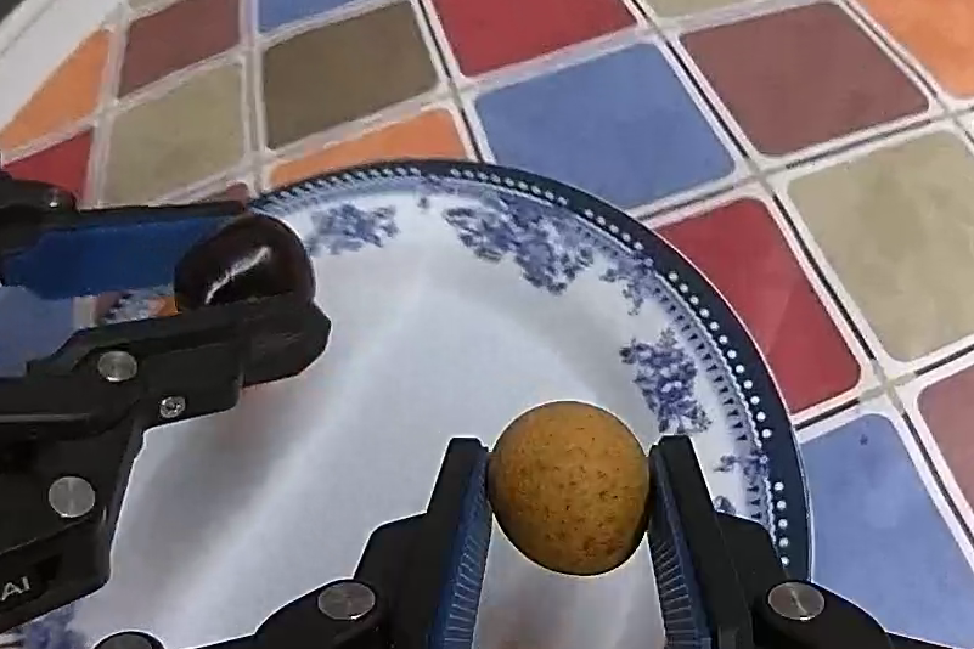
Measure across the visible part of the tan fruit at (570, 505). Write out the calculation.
True span ≈ 2.6 cm
Edge pixels: (570, 401), (570, 575)
Span in the image = 575 − 401 = 174 px
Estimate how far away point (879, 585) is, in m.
0.15
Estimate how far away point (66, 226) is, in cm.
13.3
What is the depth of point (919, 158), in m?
0.22
